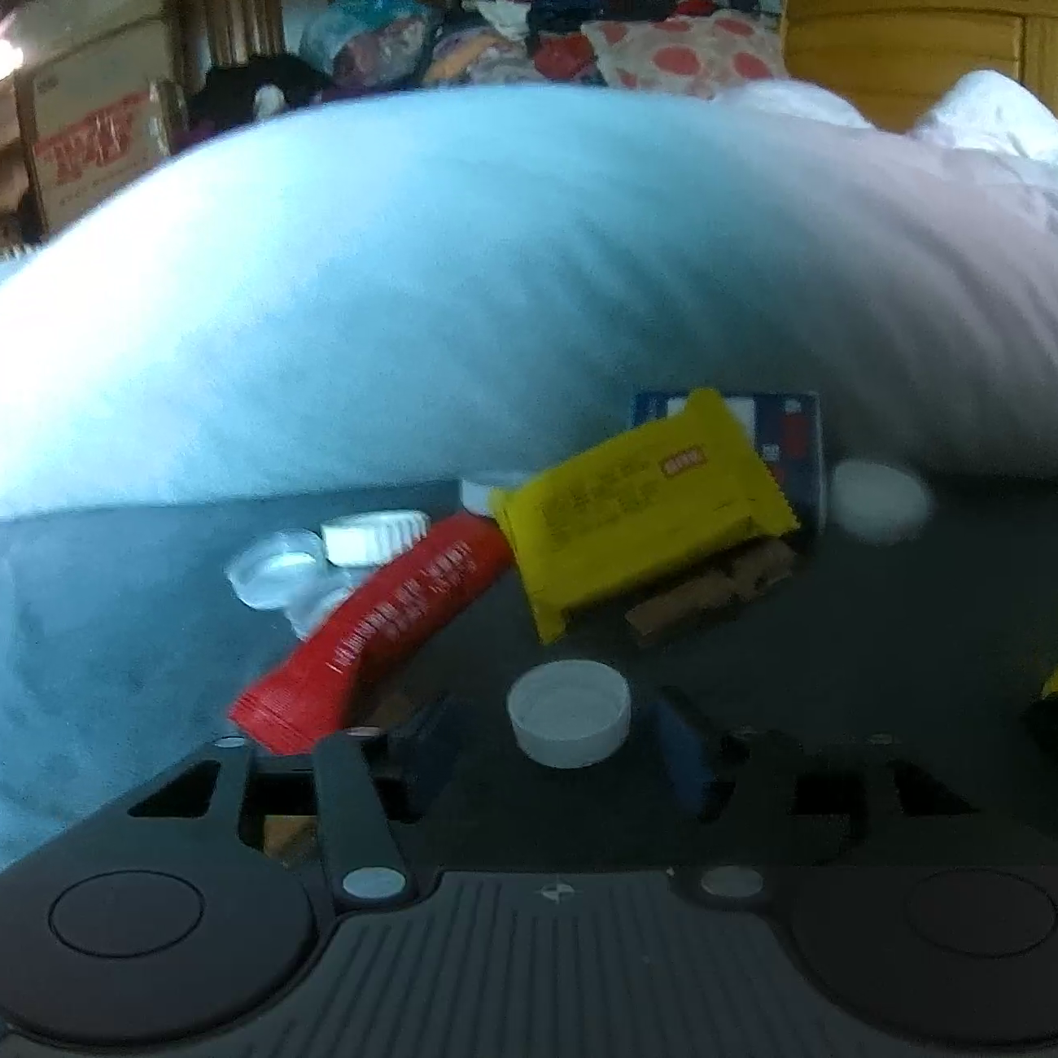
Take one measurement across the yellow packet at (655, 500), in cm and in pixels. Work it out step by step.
Physical span: about 9.8 cm
Opposite edges: (518, 564), (757, 454)
Apparent span = sqrt((757 - 518)^2 + (564 - 454)^2) = 263 px
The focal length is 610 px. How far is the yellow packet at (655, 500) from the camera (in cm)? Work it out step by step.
Depth = focal length * physical span / apparent span = 610 * 9.8 / 263 = 22.7 cm
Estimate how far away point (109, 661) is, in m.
0.23
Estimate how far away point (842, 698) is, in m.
0.18
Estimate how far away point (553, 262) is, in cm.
22.0
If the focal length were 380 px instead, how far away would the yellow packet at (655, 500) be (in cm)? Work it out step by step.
Depth = focal length * physical span / apparent span = 380 * 9.8 / 263 = 14.2 cm
